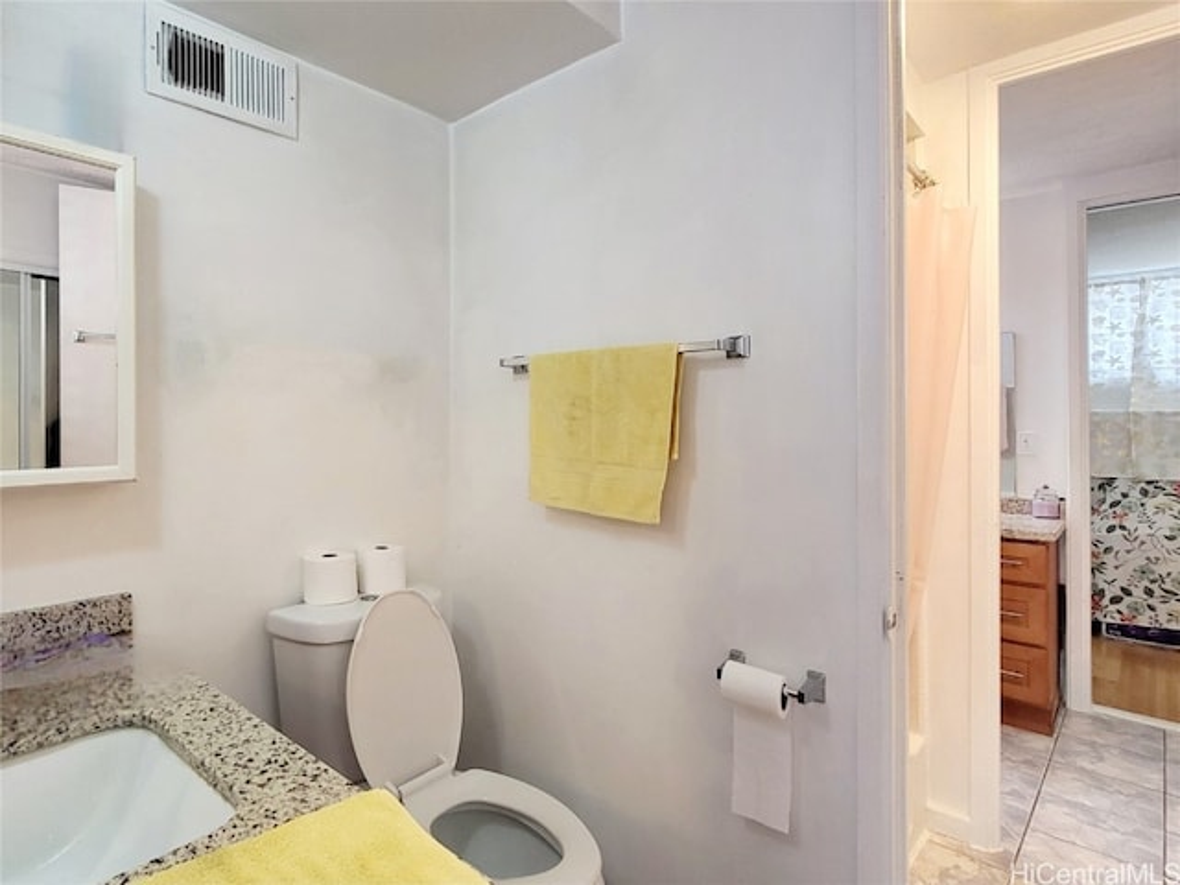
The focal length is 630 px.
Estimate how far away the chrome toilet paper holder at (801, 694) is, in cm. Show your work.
Edge pixels: (717, 667), (826, 695)
Actual size ≈ 22.0 cm
Size in pixels = √((826 − 717)² + (695 − 667)²) = 113 px
Depth = focal length × actual size / size in pixels = 630 × 22.0 / 113 = 122.7 cm
